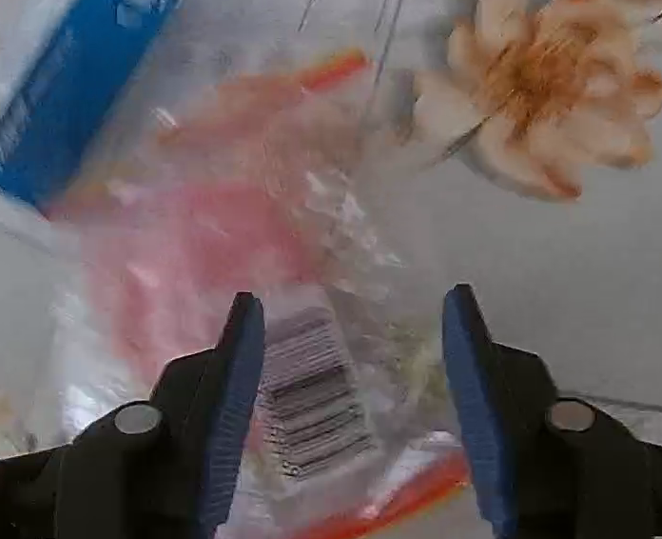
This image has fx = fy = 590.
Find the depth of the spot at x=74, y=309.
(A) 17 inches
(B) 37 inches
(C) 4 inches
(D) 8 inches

D

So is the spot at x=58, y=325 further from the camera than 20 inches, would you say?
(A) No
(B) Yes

A

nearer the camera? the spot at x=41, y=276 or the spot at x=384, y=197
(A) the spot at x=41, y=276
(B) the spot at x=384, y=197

B

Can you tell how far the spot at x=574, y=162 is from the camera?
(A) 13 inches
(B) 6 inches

B

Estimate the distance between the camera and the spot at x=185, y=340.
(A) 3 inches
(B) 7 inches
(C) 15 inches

B

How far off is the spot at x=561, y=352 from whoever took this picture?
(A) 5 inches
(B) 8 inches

A

